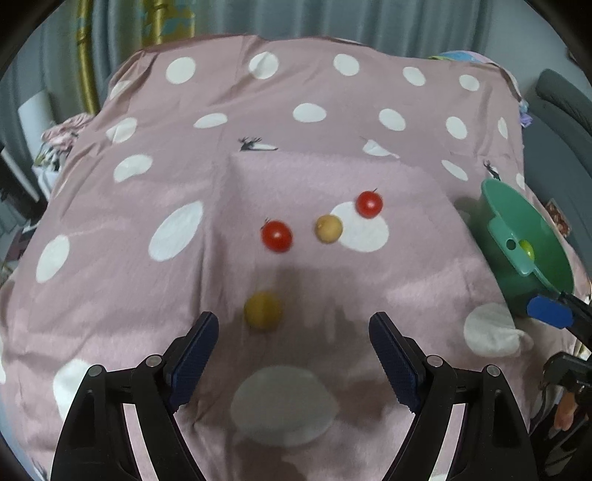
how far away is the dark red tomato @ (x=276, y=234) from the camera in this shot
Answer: around 7.7 inches
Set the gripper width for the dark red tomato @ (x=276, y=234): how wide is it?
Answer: around 1.1 inches
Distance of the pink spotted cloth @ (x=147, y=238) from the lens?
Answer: around 7.8 inches
